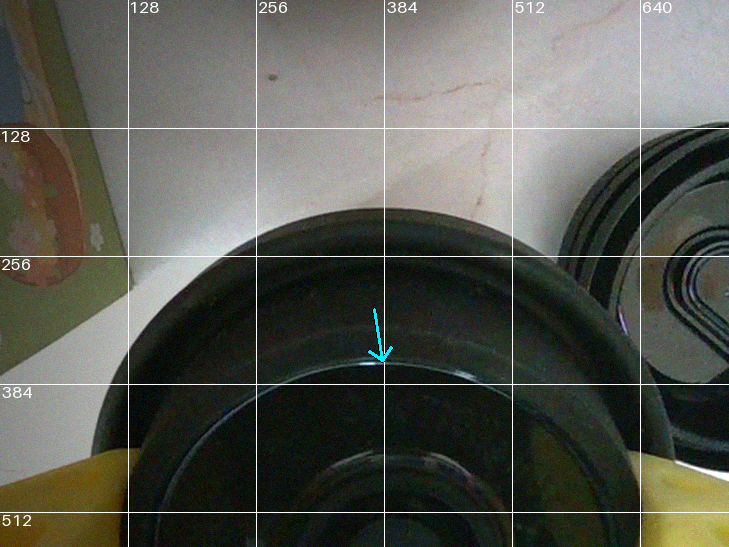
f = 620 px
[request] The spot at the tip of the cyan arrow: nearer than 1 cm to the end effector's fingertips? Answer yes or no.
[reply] no
